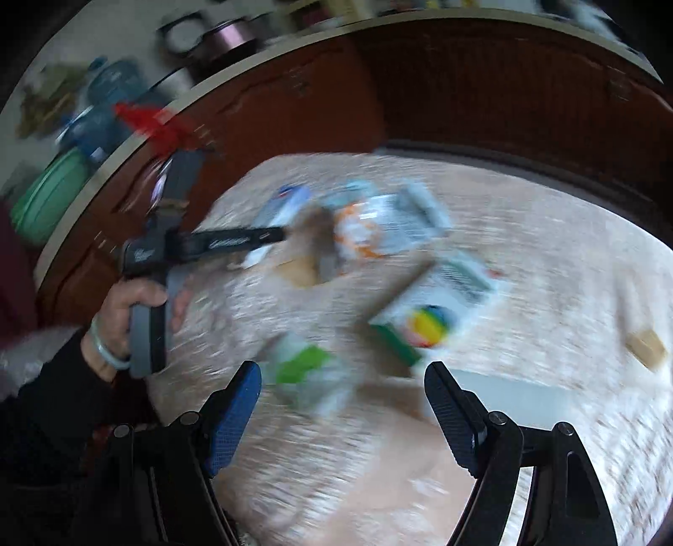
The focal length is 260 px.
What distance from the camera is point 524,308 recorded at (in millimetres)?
164

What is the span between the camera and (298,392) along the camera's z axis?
19.6 centimetres

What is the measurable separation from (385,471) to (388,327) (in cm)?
10.1

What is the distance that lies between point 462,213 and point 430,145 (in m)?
1.215

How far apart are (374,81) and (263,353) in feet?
4.473

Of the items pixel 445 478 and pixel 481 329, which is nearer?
pixel 445 478

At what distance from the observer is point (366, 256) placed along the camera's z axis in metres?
0.225

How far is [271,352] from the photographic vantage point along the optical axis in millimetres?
225

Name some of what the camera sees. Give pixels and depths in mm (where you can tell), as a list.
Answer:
- crumpled green-and-white wrapper [307,374]: 203 mm
- white bottle [517,395]
- box [286,206]: 263 mm

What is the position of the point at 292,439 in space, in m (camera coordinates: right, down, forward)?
(-0.035, 0.110, 0.175)

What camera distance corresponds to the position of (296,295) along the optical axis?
0.253 m

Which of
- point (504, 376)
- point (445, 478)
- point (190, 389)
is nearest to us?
point (445, 478)

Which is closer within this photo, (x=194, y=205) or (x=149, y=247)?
(x=149, y=247)

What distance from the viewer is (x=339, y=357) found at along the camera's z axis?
0.202 metres

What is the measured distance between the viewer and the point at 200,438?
64mm

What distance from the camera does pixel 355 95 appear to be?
0.941 meters

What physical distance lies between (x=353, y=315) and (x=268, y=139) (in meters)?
0.813

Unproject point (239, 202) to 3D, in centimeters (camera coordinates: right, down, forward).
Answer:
(-17.2, -16.5, 41.1)
